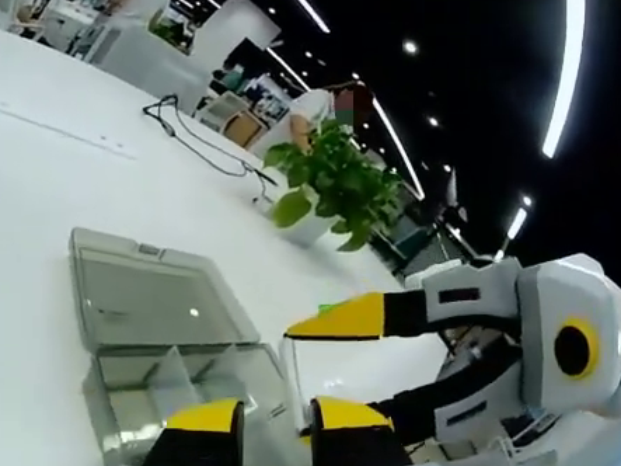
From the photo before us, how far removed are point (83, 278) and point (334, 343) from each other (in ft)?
1.290

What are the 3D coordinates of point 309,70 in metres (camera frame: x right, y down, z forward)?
(0.057, -3.208, 5.229)

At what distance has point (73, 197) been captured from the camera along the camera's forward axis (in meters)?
0.243

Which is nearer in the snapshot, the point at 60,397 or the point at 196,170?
the point at 60,397

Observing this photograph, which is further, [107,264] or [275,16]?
[275,16]

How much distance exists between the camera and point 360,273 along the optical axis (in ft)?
3.624

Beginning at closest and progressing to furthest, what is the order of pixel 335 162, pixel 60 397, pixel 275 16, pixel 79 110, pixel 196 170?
pixel 60 397, pixel 79 110, pixel 196 170, pixel 335 162, pixel 275 16

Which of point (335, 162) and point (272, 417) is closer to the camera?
point (272, 417)

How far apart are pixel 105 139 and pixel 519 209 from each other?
4720 mm

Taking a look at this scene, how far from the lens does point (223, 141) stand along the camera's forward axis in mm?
1077

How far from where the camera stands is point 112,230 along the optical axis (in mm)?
261

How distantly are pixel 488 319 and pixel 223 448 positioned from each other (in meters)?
0.134

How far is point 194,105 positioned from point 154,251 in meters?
1.039

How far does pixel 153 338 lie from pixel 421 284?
0.575 feet

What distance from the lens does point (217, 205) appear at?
0.540 meters

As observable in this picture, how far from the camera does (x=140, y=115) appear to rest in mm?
605

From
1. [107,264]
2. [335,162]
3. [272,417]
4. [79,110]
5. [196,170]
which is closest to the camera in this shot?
[107,264]

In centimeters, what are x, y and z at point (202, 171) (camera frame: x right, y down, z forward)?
(-23.6, -14.1, 62.1)

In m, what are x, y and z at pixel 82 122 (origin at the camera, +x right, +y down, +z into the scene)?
(-0.374, -0.204, 0.365)

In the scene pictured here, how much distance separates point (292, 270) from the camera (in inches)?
22.56

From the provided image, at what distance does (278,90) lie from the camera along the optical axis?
5.086 m

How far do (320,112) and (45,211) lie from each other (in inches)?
61.11

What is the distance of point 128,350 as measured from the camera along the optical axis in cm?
14.2
